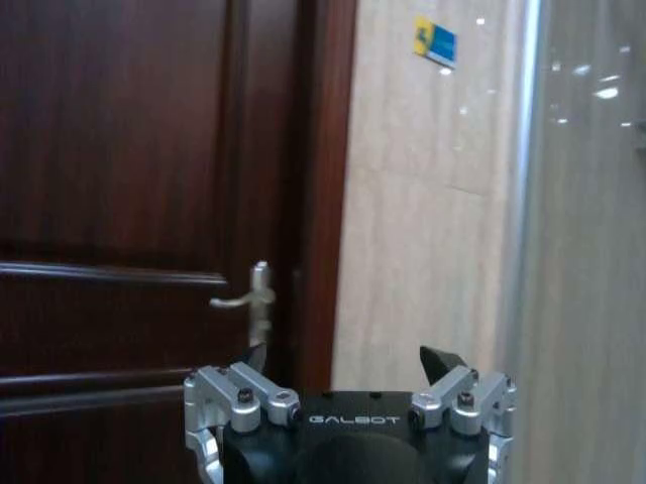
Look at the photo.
Estimate the extra distance from the camera to the surface at (525, 279) compared with the surface at (87, 286). Tell me briefly. About 31cm further away.
Estimate the extra distance from the camera to the surface at (398, 220) compared with the surface at (55, 248). Tell me briefly. About 18cm further away.
Estimate depth: the surface at (179, 280). Tell me briefly. Depth: 61cm.
Find out if the surface at (74, 114) is farther than 100cm from the camera nope
what is distance between the surface at (74, 114) and the surface at (398, 220)
Tell me briefly. Approximately 61cm.
please estimate depth for the surface at (60, 322)
Tell me briefly. Somewhere near 53cm.
